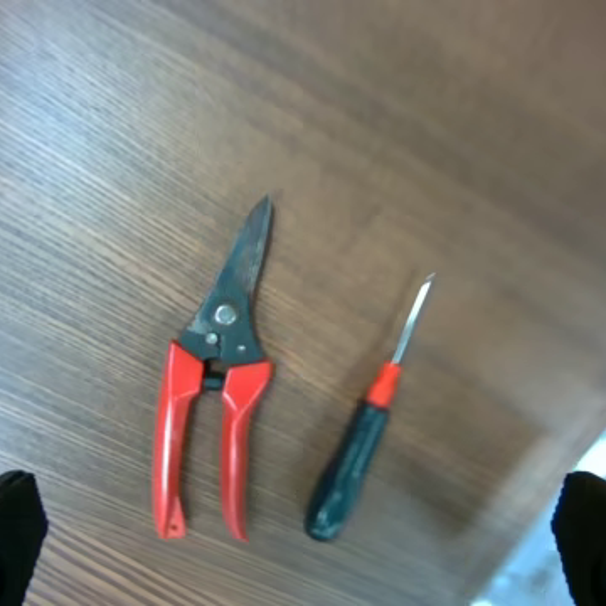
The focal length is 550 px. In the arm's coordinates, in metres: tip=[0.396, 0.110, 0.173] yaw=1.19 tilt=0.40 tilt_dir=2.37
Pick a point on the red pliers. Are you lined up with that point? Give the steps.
Red pliers: at (219, 361)
Where the gripper would land: (245, 341)
Offset right in the picture ≈ -0.012 m
Offset up in the picture ≈ -0.010 m
Picture right, in the arm's axes = (cos(yaw), sin(yaw)) = (cos(1.19), sin(1.19)) = (0.372, 0.928)
Picture up, in the arm's axes = (-sin(yaw), cos(yaw)) = (-0.928, 0.372)
Move = offset right × picture right + offset up × picture up = -0.012 × (0.372, 0.928) + (-0.010) × (-0.928, 0.372) = (0.005, -0.015) m
Goal = tip + move = (0.396, 0.110) + (0.005, -0.015) = (0.401, 0.095) m
Distance to move = √(0.005² + (-0.015)²) = 0.016 m
Lined up (within 0.02 m)? 0.016 < 0.02, so yes
